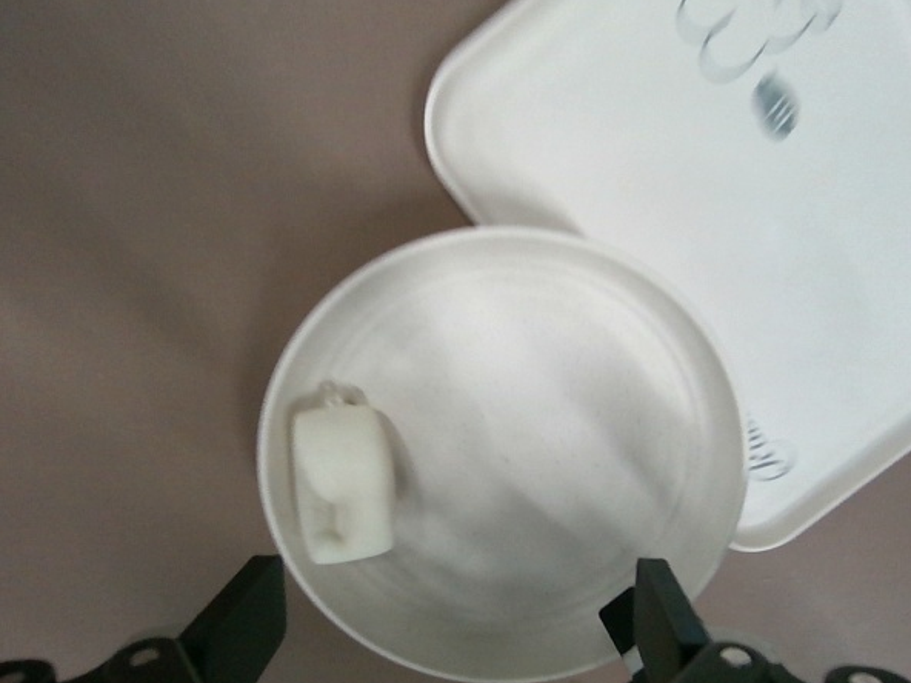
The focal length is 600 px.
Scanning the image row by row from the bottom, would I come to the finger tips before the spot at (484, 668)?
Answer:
No.
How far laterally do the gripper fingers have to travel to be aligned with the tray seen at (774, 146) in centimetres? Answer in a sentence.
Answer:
The off-center distance of the tray seen at (774, 146) from the gripper centerline is 13.2 centimetres right.
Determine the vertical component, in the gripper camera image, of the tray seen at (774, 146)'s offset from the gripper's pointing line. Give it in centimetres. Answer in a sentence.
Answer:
Measured in the wrist cam image, the tray seen at (774, 146)'s vertical distance from the end effector's aim line is 15.0 centimetres up.
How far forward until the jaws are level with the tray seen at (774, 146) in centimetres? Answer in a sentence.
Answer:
Counting only the direction the gripper points, the tray seen at (774, 146) is ahead of the jaw tips by 10.9 centimetres.
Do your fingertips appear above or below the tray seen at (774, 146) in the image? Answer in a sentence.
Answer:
In the image, the fingertips are below the tray seen at (774, 146).
